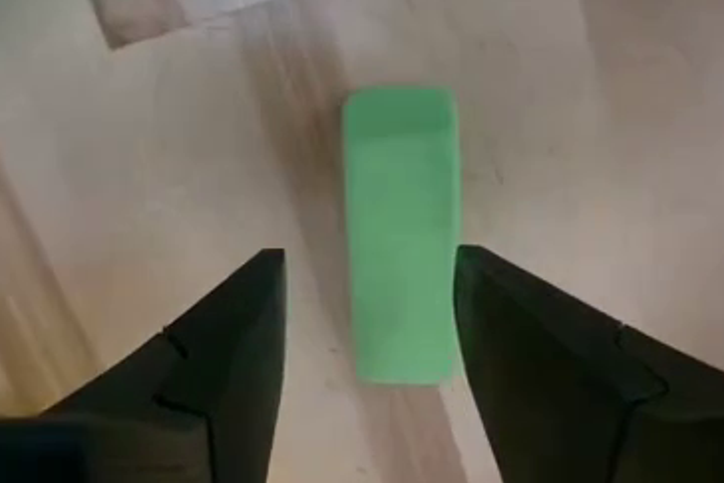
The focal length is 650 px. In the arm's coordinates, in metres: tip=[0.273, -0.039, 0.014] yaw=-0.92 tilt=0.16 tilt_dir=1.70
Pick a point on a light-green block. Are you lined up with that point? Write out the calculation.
Light-green block: pixel (402, 235)
Where the gripper would land: (386, 245)
Error right in the image: about 0.003 m
Error up in the image: about 0.003 m
Image right, in the arm's axes = (cos(yaw), sin(yaw)) = (cos(-0.92), sin(-0.92)) = (0.606, -0.796)
Image up, in the arm's axes = (-sin(yaw), cos(yaw)) = (0.796, 0.606)
Move = error right * image right + error up * image up = 0.003 * (0.606, -0.796) + 0.003 * (0.796, 0.606) = (0.004, -0.001) m
New position = tip + move = (0.273, -0.039) + (0.004, -0.001) = (0.277, -0.040) m
Length of the move = sqrt(0.004^2 + (-0.001)^2) = 0.004 m
Lined up (within 0.02 m)? 0.004 < 0.02, so yes
